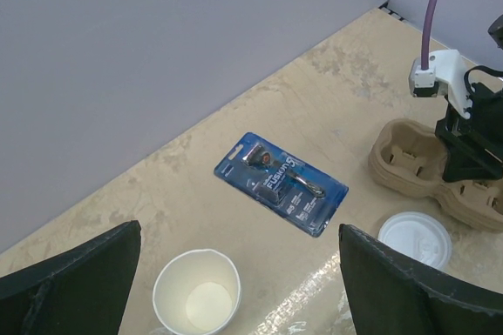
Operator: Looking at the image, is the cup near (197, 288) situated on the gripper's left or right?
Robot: left
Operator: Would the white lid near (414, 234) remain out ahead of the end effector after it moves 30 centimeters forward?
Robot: no
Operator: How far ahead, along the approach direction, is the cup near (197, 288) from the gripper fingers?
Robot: about 10.6 centimeters
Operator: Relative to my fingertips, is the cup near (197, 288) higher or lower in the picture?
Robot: lower
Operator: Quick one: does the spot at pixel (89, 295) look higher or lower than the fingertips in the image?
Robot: lower
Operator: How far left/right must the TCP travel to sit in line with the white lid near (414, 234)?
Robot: right: 23.5 centimeters
